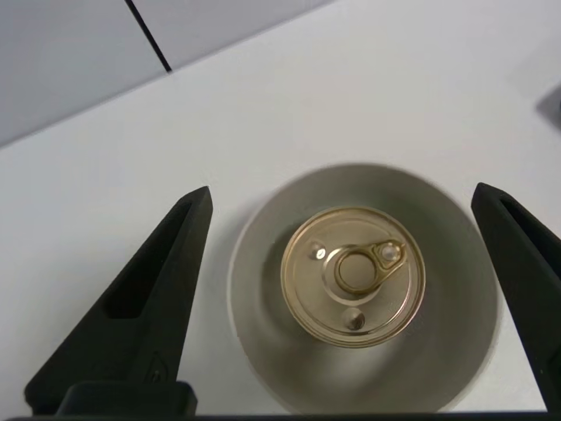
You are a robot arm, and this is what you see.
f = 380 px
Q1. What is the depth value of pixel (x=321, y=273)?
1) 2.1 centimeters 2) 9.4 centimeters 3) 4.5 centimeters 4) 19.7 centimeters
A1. 4)

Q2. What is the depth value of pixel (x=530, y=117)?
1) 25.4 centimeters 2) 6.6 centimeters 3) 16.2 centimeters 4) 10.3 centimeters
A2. 1)

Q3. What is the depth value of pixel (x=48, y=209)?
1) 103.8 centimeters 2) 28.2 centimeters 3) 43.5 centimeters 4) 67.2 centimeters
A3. 2)

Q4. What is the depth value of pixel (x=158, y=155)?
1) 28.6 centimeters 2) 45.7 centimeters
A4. 1)

